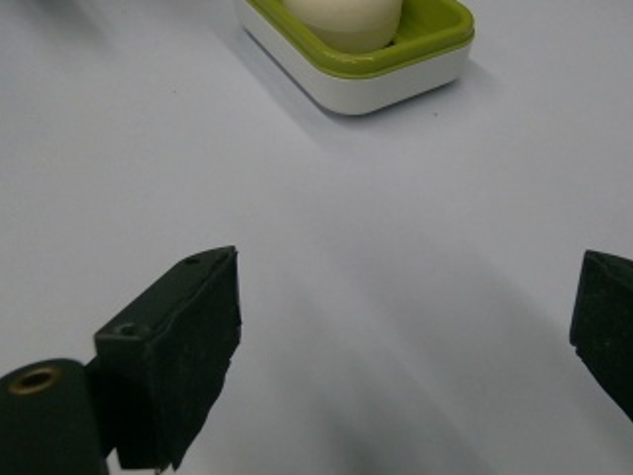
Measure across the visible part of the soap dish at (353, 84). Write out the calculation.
Physical size ≈ 10.4 cm
Edges: (271, 57), (467, 57)
Size in the image = 467 − 271 = 196 px
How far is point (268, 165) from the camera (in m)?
0.199
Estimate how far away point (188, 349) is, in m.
0.072
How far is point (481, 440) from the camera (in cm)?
13.4
